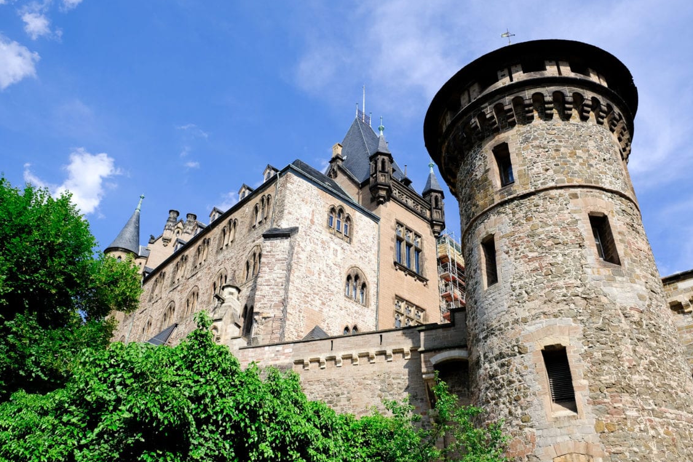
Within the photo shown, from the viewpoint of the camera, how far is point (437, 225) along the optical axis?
118 feet

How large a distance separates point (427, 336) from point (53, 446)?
10.0 meters

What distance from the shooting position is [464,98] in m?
17.1

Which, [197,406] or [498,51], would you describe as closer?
[197,406]

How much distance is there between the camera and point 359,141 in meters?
40.0

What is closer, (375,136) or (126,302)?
(126,302)

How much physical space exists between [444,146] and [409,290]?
15787 millimetres

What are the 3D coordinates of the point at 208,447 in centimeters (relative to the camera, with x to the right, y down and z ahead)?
(-260, 406, 1071)

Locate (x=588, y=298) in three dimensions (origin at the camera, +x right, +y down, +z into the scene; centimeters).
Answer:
(521, 144, 1240)

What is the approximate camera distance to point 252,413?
11.4 meters

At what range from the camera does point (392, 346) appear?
697 inches

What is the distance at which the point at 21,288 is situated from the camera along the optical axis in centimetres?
2080

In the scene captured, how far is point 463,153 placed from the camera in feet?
55.4

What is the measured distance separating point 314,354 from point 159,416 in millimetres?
9344

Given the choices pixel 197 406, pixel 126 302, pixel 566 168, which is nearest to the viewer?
pixel 197 406

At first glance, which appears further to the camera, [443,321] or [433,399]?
[443,321]

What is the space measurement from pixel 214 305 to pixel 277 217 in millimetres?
5295

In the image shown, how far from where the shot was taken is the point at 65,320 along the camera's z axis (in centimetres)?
2226

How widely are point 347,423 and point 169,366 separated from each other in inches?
199

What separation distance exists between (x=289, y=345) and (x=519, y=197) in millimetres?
9456

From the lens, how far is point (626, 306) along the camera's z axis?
12.4 metres

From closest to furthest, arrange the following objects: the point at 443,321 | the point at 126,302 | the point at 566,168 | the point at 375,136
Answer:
the point at 566,168 < the point at 126,302 < the point at 443,321 < the point at 375,136

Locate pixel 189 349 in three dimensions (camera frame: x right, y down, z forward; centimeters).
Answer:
(-323, 243, 1170)
